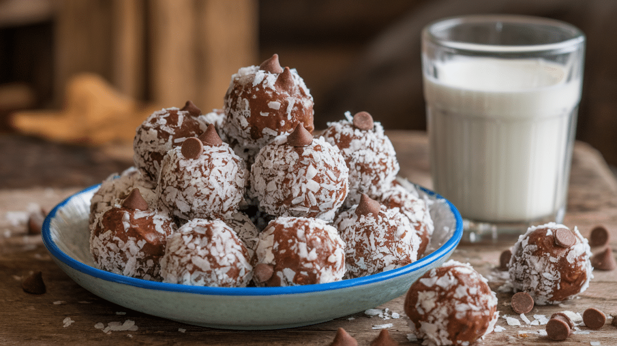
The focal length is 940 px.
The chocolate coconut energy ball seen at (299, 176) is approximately 36 millimetres in width.
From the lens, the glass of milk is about 448 millimetres away.
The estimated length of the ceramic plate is 138 millimetres.
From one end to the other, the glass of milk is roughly 109 millimetres.
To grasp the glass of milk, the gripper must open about 73 millimetres.
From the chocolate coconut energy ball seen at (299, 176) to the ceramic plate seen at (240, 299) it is 54 millimetres.
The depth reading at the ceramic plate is 317 millimetres.
